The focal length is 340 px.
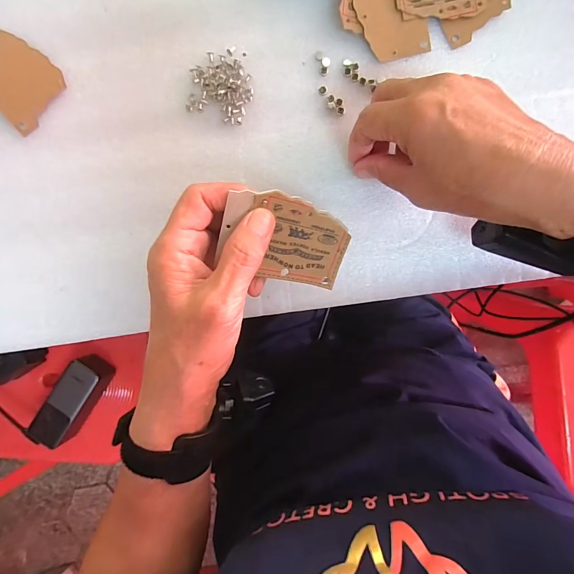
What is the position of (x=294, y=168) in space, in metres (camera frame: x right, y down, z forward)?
(0.006, -0.095, 0.263)

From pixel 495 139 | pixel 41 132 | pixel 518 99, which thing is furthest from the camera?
pixel 41 132

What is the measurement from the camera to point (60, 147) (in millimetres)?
273

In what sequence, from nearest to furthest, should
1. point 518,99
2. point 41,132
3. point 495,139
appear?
point 495,139, point 518,99, point 41,132

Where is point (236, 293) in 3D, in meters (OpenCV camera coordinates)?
(-0.027, 0.002, 0.186)

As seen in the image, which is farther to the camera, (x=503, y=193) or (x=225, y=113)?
(x=225, y=113)

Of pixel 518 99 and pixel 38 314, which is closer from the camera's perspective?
pixel 518 99

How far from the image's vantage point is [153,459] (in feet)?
0.718

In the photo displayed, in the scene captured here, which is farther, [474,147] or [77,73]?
[77,73]

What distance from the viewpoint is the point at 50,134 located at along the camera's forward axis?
0.898 ft

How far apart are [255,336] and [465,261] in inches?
8.88

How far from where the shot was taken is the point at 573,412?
1.744 feet

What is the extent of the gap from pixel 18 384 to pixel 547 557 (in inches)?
27.37

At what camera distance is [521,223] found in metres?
0.173

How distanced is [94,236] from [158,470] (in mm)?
182

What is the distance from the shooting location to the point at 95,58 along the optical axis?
26.7cm

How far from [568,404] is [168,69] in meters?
0.702

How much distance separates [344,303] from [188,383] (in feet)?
0.428

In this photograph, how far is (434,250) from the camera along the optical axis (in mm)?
258

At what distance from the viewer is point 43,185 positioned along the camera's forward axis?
10.85 inches

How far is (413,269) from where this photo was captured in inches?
10.24

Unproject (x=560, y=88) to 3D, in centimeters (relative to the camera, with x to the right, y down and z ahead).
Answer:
(21.3, -15.5, 24.4)

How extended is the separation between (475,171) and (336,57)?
15.9cm
